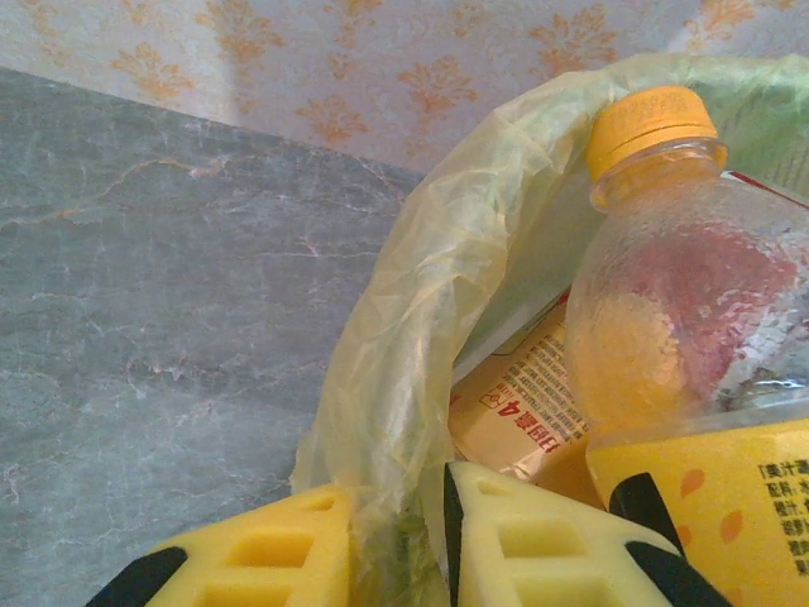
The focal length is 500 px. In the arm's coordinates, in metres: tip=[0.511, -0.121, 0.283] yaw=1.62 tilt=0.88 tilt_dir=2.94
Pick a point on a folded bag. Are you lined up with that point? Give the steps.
Folded bag: at (417, 316)
Going straight down, the gripper lands at: (404, 488)
Gap right in the picture ≈ -0.002 m
Gap up in the picture ≈ 0.029 m
Picture right, in the arm's axes = (cos(yaw), sin(yaw)) = (cos(1.62), sin(1.62)) = (-0.049, 0.999)
Picture up, in the arm's axes = (-sin(yaw), cos(yaw)) = (-0.999, -0.049)
Move = gap right * picture right + gap up * picture up = -0.002 * (-0.049, 0.999) + 0.029 * (-0.999, -0.049) = (-0.029, -0.003) m
Goal = tip + move = (0.511, -0.121) + (-0.029, -0.003) = (0.482, -0.124) m
Length of the move = sqrt((-0.029)^2 + (-0.003)^2) = 0.029 m
Lined up (within 0.02 m)? 0.029 >= 0.02, so no
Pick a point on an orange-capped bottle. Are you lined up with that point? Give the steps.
Orange-capped bottle: at (689, 342)
Going straight down, the gripper lands at: (404, 488)
Gap right in the picture ≈ 0.047 m
Gap up in the picture ≈ 0.024 m
Picture right, in the arm's axes = (cos(yaw), sin(yaw)) = (cos(1.62), sin(1.62)) = (-0.049, 0.999)
Picture up, in the arm's axes = (-sin(yaw), cos(yaw)) = (-0.999, -0.049)
Move = gap right * picture right + gap up * picture up = 0.047 * (-0.049, 0.999) + 0.024 * (-0.999, -0.049) = (-0.026, 0.046) m
Goal = tip + move = (0.511, -0.121) + (-0.026, 0.046) = (0.485, -0.075) m
Length of the move = sqrt((-0.026)^2 + 0.046^2) = 0.053 m
Lined up (within 0.02 m)? 0.053 >= 0.02, so no
